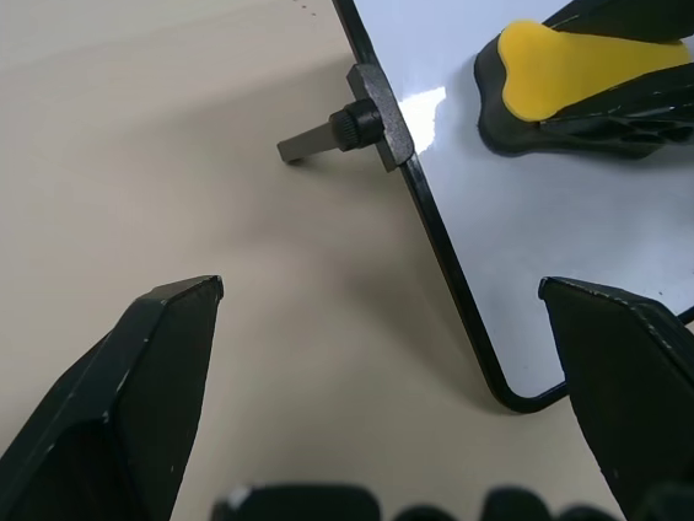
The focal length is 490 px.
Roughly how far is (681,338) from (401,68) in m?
0.113

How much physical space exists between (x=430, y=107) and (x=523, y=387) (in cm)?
9.5

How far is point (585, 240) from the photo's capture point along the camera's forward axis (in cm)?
16.4

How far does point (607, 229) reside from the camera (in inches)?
6.52

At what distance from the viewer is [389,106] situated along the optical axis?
146 mm

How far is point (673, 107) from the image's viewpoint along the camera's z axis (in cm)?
12.7

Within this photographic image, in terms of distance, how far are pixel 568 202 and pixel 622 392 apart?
10.0 cm

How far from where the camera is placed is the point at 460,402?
0.169m

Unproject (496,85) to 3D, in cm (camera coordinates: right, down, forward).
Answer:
(4.5, -5.3, 14.4)

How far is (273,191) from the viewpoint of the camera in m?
0.210

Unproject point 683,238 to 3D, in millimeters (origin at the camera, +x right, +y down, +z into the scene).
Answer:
(121, -8, 172)

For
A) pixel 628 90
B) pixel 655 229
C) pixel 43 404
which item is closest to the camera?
pixel 43 404

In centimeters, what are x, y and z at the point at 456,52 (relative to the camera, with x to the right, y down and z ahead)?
(3.6, -6.8, 15.6)

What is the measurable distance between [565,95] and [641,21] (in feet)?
0.113

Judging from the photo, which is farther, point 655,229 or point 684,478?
point 655,229

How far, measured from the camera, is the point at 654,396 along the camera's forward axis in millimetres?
70

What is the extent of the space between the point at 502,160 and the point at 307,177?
3.49 inches

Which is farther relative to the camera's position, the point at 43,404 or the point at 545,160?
the point at 545,160

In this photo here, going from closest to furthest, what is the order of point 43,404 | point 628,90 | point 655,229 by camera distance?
1. point 43,404
2. point 628,90
3. point 655,229

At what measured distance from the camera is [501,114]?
143 mm

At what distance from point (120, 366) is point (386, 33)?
5.08 inches

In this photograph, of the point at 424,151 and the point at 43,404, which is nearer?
the point at 43,404

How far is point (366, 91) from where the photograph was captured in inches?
5.69
